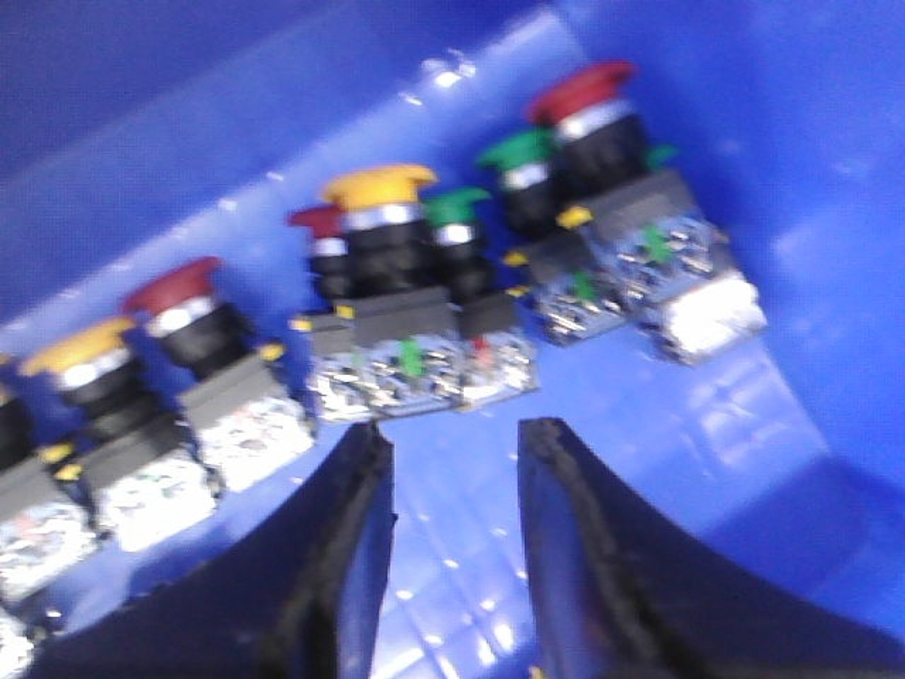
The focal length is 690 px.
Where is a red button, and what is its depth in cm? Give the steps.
Pixel: (596, 84)
Endpoints: (527, 115), (635, 66)
Span in pixels = sqrt((635 - 527)^2 + (115 - 66)^2) = 119 px
Actual span ≈ 3.8 cm
Distance from the camera = focal length * actual span / span in pixels = 690 * 3.8 / 119 = 22.0 cm
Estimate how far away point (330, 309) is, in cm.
25.3
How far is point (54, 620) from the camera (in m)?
0.251
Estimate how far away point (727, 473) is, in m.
0.279
